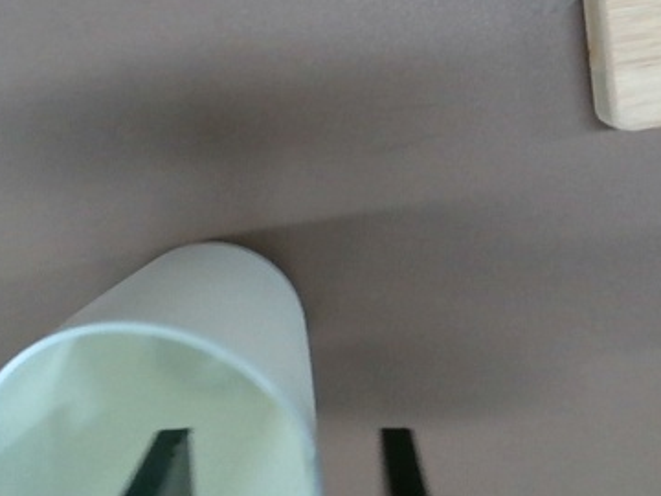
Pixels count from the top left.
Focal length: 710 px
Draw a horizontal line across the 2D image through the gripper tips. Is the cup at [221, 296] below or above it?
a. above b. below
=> a
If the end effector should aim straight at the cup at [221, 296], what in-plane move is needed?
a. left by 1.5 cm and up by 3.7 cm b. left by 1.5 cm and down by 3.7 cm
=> a
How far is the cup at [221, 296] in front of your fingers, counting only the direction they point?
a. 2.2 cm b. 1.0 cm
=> b
